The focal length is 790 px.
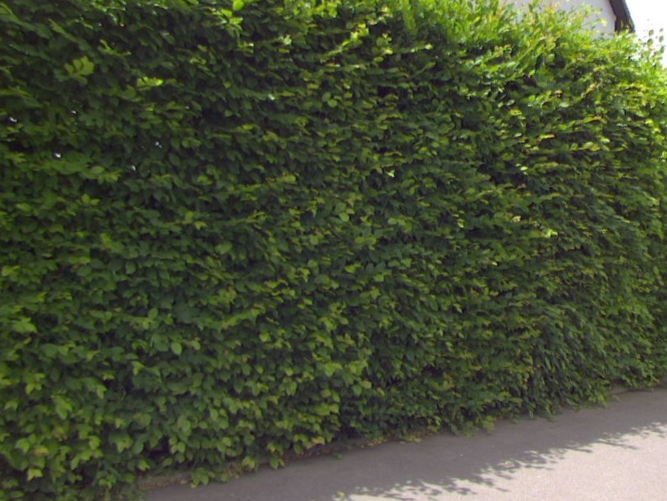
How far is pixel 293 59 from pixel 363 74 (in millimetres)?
577

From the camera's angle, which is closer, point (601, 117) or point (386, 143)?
point (386, 143)

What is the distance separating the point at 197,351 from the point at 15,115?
158cm

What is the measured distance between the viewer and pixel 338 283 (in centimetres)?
518

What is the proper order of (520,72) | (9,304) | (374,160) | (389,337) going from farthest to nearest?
(520,72) > (389,337) > (374,160) > (9,304)

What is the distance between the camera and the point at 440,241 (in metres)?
5.75

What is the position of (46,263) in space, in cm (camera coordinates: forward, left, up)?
(413, 146, -6)

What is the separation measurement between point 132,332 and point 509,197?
9.72 feet

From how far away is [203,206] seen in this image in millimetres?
4675

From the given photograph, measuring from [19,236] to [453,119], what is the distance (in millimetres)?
3017

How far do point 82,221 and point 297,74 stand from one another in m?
1.50

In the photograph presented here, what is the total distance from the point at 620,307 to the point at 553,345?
112cm

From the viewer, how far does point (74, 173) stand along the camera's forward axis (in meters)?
4.19

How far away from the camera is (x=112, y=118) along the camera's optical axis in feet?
13.9

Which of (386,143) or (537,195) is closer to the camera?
(386,143)

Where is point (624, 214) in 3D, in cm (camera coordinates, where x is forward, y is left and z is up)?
(704, -263, 31)

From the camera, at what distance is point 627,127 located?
273 inches

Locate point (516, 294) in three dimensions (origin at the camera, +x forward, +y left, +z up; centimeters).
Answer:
(615, -144, -33)

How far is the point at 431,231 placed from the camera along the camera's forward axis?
560 centimetres

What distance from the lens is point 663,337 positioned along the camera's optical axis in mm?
7951

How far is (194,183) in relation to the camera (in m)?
4.54

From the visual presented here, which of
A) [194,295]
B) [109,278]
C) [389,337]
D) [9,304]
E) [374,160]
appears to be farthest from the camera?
[389,337]

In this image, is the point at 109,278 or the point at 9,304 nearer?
the point at 9,304
